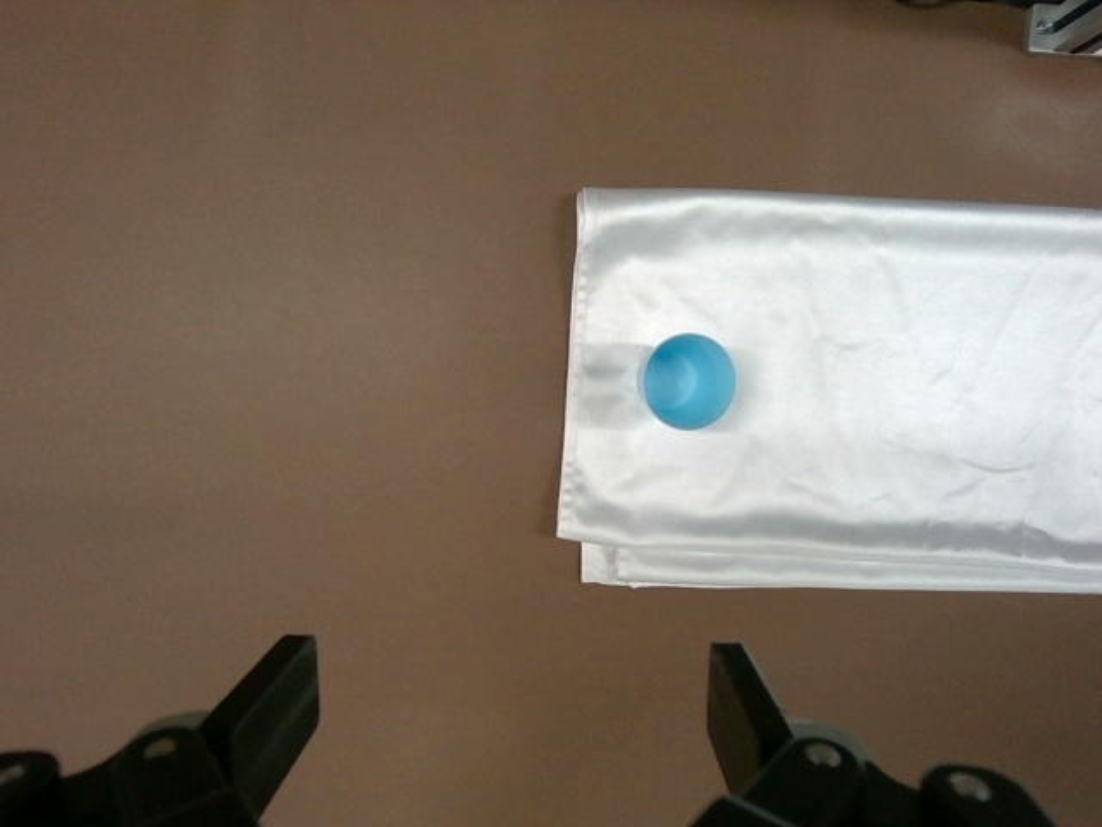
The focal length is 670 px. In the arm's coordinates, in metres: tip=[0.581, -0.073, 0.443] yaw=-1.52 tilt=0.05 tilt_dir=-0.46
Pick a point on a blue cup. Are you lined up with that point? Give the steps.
Blue cup: at (691, 371)
Going straight down, the gripper lands at: (534, 467)
Gap right in the image ≈ 0.127 m
Gap up in the image ≈ 0.083 m
Image right, in the arm's axes = (cos(yaw), sin(yaw)) = (cos(-1.52), sin(-1.52)) = (0.051, -0.999)
Image up, in the arm's axes = (-sin(yaw), cos(yaw)) = (0.999, 0.051)
Move = gap right × image right + gap up × image up = 0.127 × (0.051, -0.999) + 0.083 × (0.999, 0.051) = (0.089, -0.123) m
Goal = tip + move = (0.581, -0.073) + (0.089, -0.123) = (0.670, -0.196) m
Distance to move = √(0.089² + (-0.123)²) = 0.152 m
Lined up (within 0.02 m)? 0.152 ≥ 0.02, so no
